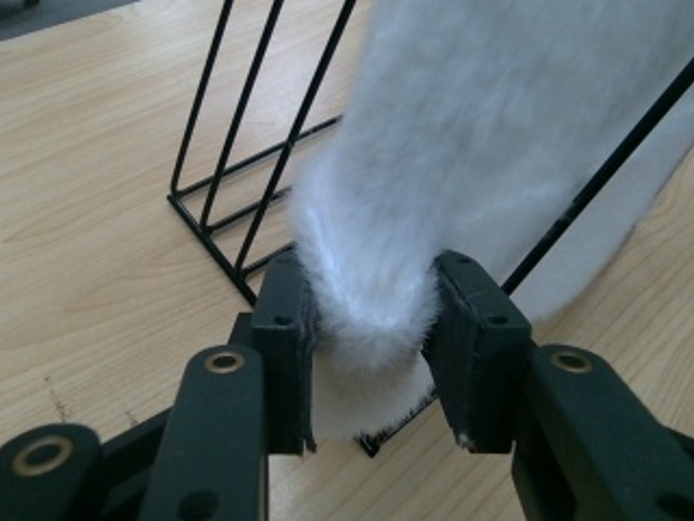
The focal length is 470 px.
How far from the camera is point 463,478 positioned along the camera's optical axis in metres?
0.177

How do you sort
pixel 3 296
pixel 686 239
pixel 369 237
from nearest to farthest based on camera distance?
1. pixel 369 237
2. pixel 3 296
3. pixel 686 239

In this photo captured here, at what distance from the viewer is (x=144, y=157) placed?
258 millimetres

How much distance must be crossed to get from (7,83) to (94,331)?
20.3cm

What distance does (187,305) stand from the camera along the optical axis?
0.207 meters

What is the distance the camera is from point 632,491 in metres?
0.047

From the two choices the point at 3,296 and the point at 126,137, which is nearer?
the point at 3,296

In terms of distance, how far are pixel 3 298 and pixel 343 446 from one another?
162 mm

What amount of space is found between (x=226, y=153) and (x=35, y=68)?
0.194 meters

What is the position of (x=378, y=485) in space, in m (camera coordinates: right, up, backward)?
(0.011, -0.082, -0.172)

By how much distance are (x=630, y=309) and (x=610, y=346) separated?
26 millimetres

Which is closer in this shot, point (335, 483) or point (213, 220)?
point (335, 483)

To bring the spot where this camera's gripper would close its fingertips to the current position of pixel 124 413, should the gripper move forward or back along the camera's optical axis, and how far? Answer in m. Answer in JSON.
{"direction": "forward", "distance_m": 0.063}

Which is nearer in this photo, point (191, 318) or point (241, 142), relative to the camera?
point (191, 318)

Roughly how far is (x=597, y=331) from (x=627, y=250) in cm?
5.7

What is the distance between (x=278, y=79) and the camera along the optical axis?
314 mm

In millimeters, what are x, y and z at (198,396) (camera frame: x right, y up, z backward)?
(-19, -17, -60)

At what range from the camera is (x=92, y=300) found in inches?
7.98

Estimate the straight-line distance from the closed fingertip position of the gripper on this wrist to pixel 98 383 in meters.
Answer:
0.130

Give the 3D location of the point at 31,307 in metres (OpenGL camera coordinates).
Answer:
(-0.139, -0.021, -0.198)

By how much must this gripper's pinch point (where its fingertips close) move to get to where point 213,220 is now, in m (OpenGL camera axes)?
(-0.071, 0.028, -0.123)

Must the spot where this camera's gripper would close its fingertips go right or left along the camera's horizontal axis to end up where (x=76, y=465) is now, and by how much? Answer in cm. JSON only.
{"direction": "left", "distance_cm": 3.4}

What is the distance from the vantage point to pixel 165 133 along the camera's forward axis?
0.892 ft

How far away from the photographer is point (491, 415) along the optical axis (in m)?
0.077

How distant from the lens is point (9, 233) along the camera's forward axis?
0.720 feet

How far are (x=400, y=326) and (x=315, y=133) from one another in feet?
0.709

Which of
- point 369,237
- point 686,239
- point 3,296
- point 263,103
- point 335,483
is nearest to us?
point 369,237
